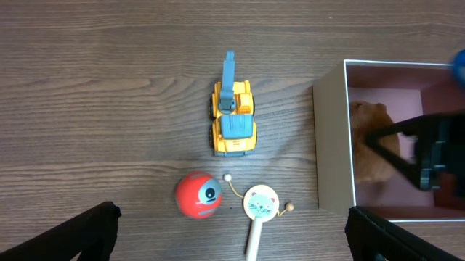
Only counting the approach direction, the red ball is forward of the fingertip plane by 14.4 centimeters.
Only counting the approach direction, the cat-face rattle is forward of the fingertip plane by 17.8 centimeters.
Only counting the approach direction, the yellow toy truck is forward of the fingertip plane by 19.0 centimeters.
Compared with the jaws, the red ball is off to the left.
